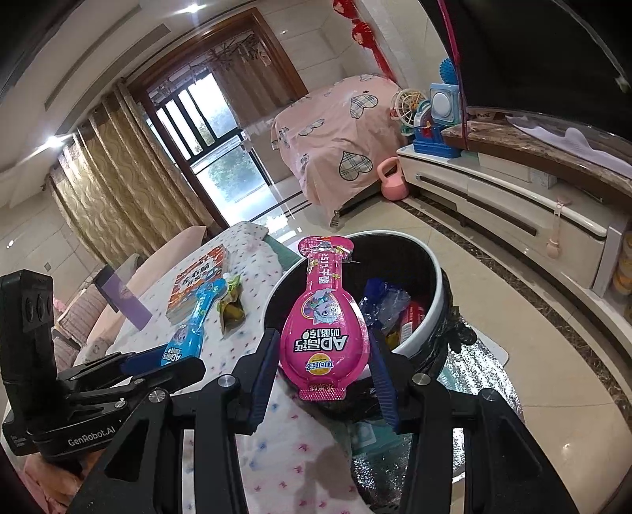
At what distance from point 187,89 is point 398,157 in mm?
3380

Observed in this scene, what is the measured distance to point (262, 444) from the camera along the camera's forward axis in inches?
7.11

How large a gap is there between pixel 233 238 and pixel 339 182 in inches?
35.24

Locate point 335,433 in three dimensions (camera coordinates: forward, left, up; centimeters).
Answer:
(19.4, -1.4, -15.2)

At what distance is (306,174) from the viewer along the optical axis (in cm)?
138.9

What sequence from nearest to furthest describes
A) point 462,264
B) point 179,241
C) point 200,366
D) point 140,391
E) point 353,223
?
1. point 140,391
2. point 200,366
3. point 462,264
4. point 353,223
5. point 179,241

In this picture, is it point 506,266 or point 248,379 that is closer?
point 248,379

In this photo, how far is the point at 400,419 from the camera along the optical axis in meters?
0.062

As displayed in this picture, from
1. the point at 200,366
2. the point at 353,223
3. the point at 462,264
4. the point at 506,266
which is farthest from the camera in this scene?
the point at 353,223

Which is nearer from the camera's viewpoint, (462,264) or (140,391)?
(140,391)

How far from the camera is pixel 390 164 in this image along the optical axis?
4.267ft

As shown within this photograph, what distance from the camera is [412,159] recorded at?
1.089 metres

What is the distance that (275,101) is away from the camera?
2.732 metres

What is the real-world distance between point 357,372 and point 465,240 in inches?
39.64

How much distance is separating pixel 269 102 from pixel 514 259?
3387 mm

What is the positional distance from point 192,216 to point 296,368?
7.842 ft

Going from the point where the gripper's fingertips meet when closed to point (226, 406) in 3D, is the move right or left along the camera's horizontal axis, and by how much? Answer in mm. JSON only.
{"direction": "left", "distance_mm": 32}

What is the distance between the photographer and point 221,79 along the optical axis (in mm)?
2344

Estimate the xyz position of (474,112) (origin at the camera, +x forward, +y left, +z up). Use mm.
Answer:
(720, -650, 677)

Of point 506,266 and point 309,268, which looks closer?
point 309,268

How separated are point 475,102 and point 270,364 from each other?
3.522ft

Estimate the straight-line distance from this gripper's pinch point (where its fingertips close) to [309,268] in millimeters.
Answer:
44

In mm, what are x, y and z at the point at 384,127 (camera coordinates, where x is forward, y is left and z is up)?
(1178, -357, 816)

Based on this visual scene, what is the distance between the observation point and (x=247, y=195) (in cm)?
355.6

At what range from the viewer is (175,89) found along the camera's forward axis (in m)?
2.071

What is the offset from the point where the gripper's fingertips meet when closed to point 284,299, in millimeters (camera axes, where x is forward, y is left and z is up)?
(177, 48, 2)

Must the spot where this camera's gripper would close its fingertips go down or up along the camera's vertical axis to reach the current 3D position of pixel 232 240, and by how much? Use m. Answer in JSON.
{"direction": "up", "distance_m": 0.123}
